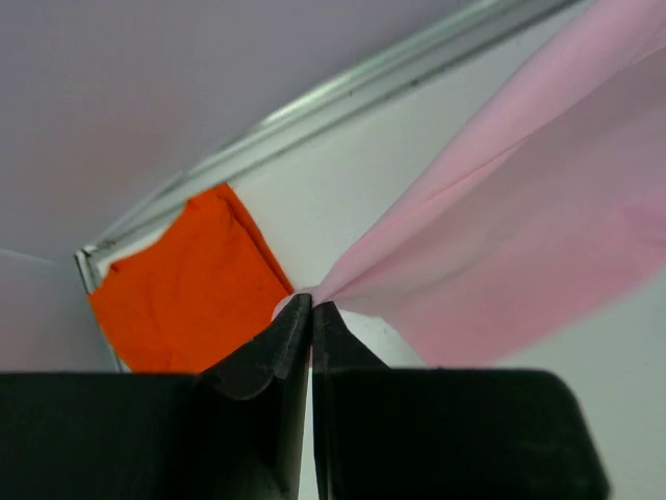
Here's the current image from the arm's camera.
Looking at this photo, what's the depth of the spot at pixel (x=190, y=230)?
It's roughly 47.2 cm from the lens.
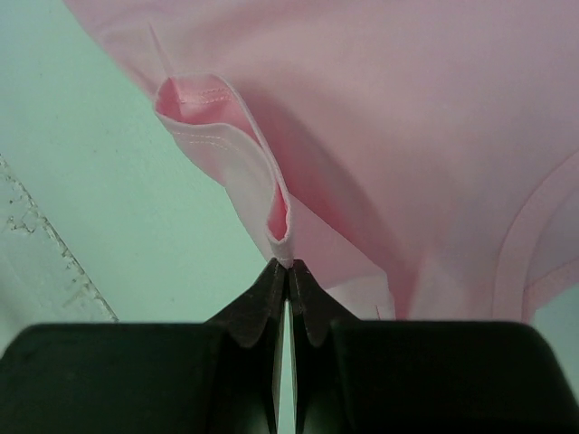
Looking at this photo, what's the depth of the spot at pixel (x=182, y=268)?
It's roughly 30.9 cm from the lens.
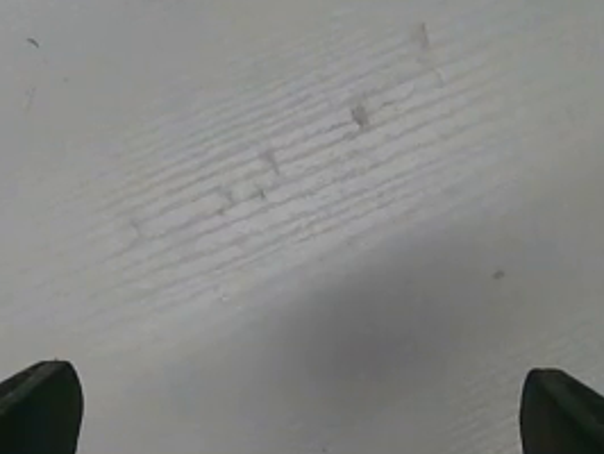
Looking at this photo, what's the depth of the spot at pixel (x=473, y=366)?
It's roughly 26.5 cm from the lens.
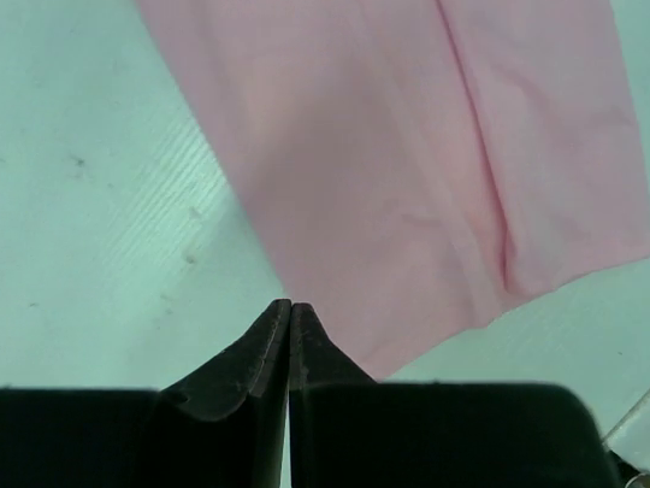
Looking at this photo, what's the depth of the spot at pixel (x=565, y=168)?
It's roughly 30.5 cm from the lens.
